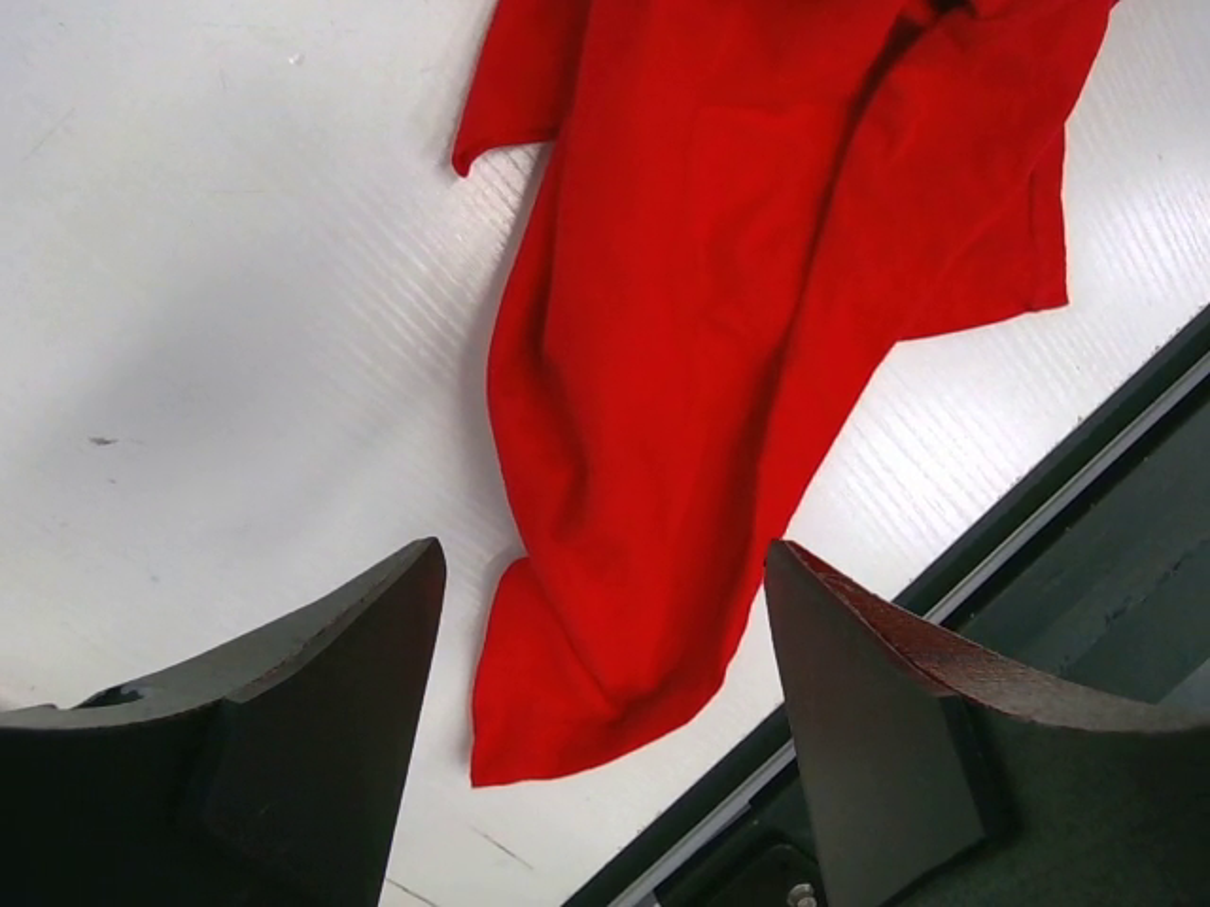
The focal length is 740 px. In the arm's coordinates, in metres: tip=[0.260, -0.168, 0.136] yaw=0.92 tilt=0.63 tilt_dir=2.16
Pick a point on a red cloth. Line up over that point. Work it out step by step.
Red cloth: pixel (791, 188)
Where the gripper would land: (538, 438)
Offset right in the image ≈ 0.092 m
Offset up in the image ≈ 0.076 m
Image right, in the arm's axes = (cos(yaw), sin(yaw)) = (cos(0.92), sin(0.92)) = (0.606, 0.796)
Image up, in the arm's axes = (-sin(yaw), cos(yaw)) = (-0.796, 0.606)
Move = offset right * image right + offset up * image up = 0.092 * (0.606, 0.796) + 0.076 * (-0.796, 0.606) = (-0.005, 0.119) m
Goal = tip + move = (0.260, -0.168) + (-0.005, 0.119) = (0.255, -0.049) m
Distance to move = sqrt((-0.005)^2 + 0.119^2) = 0.119 m
Lined up before the move (within 0.02 m)? 0.119 >= 0.02, so no
